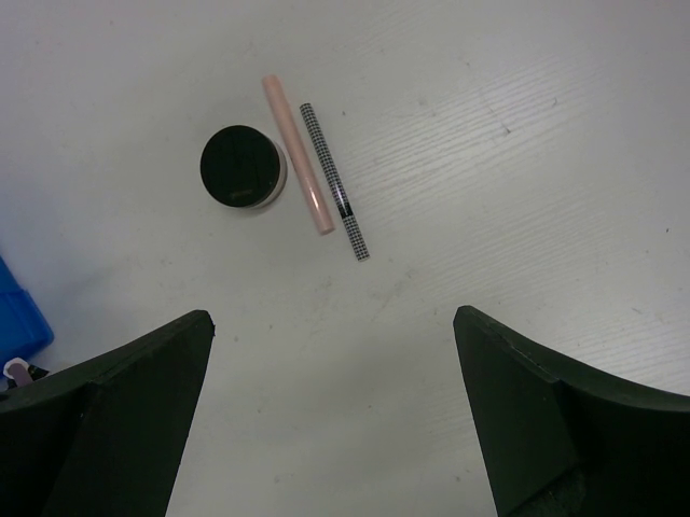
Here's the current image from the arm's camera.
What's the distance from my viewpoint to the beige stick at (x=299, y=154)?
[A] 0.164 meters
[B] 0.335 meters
[B] 0.335 meters
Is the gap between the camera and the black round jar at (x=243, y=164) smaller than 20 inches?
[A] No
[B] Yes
[B] Yes
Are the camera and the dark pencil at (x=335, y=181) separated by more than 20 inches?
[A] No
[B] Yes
[A] No
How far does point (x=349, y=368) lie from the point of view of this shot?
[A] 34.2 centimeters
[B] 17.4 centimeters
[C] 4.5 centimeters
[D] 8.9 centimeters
[A] 34.2 centimeters
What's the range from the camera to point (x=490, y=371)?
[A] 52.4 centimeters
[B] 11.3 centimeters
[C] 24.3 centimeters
[B] 11.3 centimeters
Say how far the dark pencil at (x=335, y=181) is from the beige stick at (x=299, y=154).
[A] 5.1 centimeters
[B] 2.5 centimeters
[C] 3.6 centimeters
[C] 3.6 centimeters
